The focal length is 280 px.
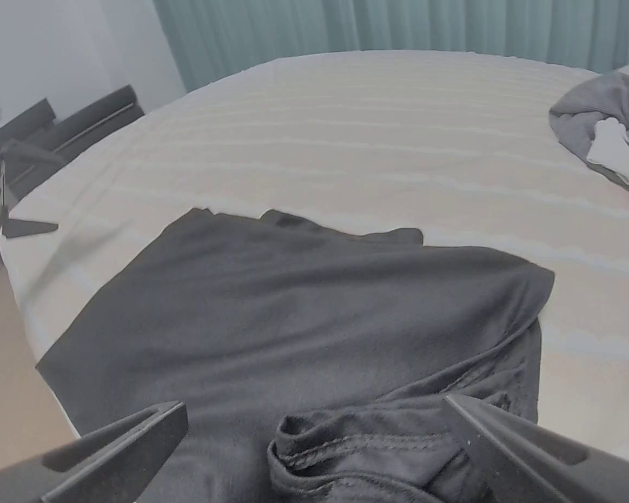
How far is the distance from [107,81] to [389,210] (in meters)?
2.69

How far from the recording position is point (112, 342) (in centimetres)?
17.2

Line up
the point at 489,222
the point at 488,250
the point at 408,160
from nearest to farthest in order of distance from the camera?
the point at 488,250, the point at 489,222, the point at 408,160

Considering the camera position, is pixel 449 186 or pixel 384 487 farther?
pixel 449 186

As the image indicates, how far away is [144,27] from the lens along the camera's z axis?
65.52 inches

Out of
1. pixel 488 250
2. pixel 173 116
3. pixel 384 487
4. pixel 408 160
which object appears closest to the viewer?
pixel 384 487

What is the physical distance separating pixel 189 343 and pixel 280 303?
64 mm

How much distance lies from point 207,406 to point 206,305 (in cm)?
7.1

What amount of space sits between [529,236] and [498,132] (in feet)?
0.71

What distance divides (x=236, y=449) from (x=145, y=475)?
0.07m

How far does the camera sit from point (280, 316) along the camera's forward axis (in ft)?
0.54

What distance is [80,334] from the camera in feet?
0.60

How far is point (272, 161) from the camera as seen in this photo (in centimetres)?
35.5

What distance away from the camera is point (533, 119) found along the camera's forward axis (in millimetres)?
356

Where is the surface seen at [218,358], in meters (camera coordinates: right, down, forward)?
(-0.056, 0.062, 0.152)

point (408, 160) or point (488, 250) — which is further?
point (408, 160)

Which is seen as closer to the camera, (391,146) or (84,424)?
(84,424)

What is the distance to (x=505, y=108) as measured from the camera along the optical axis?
39.5cm

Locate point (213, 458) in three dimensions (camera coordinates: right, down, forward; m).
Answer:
(-0.049, 0.100, 0.111)

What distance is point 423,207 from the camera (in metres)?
0.24

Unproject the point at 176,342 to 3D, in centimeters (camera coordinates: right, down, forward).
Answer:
(-9.0, 5.8, 16.5)

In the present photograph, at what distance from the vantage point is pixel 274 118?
49.4cm

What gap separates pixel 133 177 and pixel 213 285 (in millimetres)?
375
